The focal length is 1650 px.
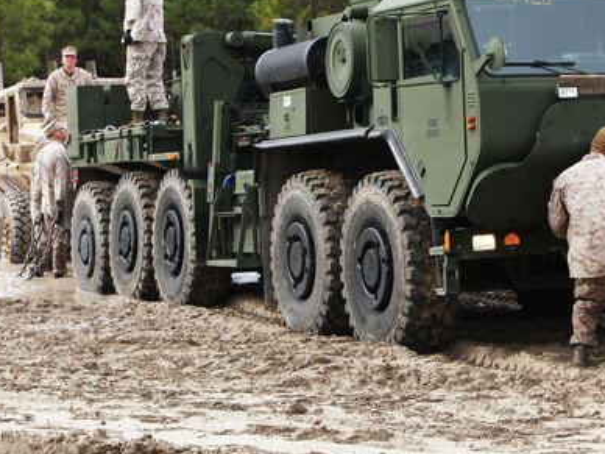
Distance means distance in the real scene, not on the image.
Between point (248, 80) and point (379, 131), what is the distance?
3.72m

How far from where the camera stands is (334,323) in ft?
38.1

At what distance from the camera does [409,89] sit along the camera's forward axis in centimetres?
1033

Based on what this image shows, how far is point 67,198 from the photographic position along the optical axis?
1774 centimetres

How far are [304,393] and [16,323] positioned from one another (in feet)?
14.4

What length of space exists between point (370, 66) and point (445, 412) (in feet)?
8.81

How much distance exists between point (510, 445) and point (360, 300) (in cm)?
348

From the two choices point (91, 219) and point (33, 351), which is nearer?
point (33, 351)

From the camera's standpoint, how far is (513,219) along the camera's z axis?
32.6ft

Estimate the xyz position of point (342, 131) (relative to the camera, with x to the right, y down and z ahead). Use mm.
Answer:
(271, -649, 11218)

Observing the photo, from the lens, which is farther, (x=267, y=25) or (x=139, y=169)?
(x=267, y=25)

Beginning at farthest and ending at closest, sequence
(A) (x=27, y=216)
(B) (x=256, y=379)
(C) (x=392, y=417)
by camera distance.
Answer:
(A) (x=27, y=216) → (B) (x=256, y=379) → (C) (x=392, y=417)

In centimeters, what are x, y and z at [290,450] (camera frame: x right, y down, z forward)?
(-5, 101, 751)

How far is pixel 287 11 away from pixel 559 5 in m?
28.1

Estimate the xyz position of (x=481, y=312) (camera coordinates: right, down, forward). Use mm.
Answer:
(1410, 677, 13006)

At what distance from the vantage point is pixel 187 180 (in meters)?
14.3

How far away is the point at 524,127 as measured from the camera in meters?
9.63

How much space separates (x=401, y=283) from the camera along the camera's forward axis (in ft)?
34.2

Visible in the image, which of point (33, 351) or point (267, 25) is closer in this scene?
point (33, 351)

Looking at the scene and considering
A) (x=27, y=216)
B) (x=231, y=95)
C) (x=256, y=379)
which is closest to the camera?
(x=256, y=379)

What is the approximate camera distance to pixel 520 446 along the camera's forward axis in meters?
7.60

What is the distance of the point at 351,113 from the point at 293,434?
13.6 feet

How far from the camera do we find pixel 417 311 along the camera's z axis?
1035cm
